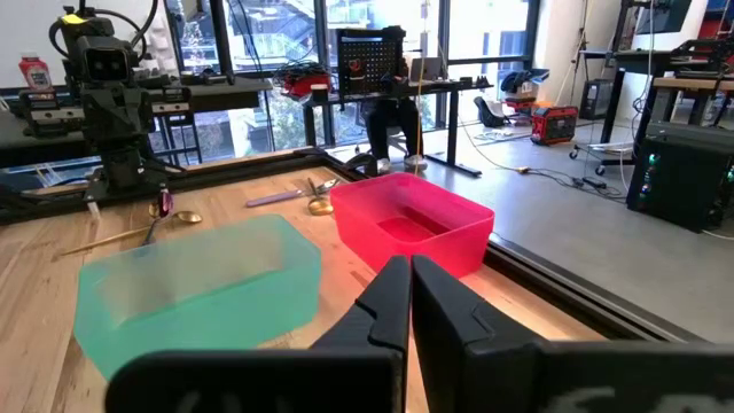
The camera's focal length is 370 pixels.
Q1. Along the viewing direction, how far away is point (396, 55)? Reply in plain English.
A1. Point (396, 55) sits about 2.56 m away.

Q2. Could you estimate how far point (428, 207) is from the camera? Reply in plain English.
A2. The depth is 0.50 m.

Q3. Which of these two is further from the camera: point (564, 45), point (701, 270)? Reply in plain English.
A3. Point (564, 45) is more distant.

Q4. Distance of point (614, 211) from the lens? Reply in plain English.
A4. I'd estimate 2.65 m.

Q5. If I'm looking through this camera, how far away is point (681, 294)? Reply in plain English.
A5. I'd say 1.79 m.

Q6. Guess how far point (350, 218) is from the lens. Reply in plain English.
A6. Point (350, 218) sits about 0.44 m away.

